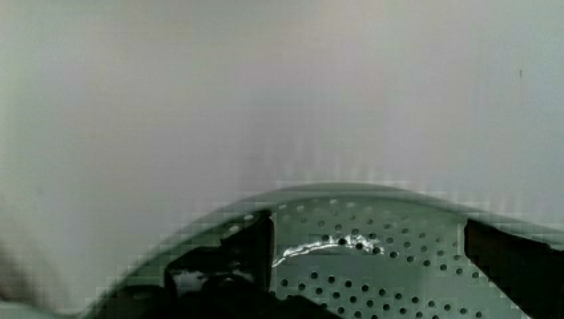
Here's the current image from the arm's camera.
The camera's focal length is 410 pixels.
**Question:** How far away from the viewer does the spot at pixel (518, 226) sit, in meters?
**Answer:** 0.19 m, roughly.

**Question:** So how far away from us is the spot at pixel (520, 253) in this picture, in meters?
**Answer:** It's about 0.13 m away.

**Question:** How far does the camera sit from the spot at pixel (133, 295), in meters?
**Answer:** Its depth is about 0.10 m.

**Question:** Could you estimate how much farther the spot at pixel (253, 189) is from the camera than the spot at pixel (539, 278), in meters?
**Answer:** The spot at pixel (253, 189) is farther by 0.07 m.

**Question:** What is the depth value of the spot at pixel (238, 291), in meters?
**Answer:** It's about 0.10 m away.

